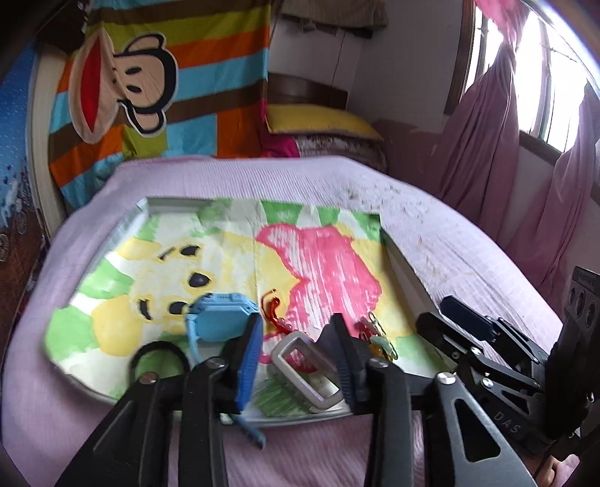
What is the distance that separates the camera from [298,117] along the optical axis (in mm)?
1021

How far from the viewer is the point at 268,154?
3.408 feet

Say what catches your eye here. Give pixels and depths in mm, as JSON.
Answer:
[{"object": "blue watch", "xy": [217, 318], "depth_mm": 154}]

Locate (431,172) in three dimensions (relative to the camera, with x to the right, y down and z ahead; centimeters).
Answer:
(68.7, -45.0, 97.1)

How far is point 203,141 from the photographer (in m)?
1.07

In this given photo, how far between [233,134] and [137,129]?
536 millimetres

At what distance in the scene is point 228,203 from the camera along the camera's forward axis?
0.28m

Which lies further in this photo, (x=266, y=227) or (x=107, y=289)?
(x=266, y=227)

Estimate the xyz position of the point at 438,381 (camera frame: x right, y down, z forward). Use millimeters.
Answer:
(51, 43, 63)

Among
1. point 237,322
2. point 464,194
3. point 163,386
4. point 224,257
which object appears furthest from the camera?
point 464,194

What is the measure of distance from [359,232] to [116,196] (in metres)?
0.41

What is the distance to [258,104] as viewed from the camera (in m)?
1.03

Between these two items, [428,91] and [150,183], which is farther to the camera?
[428,91]

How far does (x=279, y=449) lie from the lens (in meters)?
0.12

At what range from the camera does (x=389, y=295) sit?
0.27 meters

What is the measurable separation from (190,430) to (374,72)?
189.0 centimetres

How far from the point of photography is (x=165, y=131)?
3.091ft
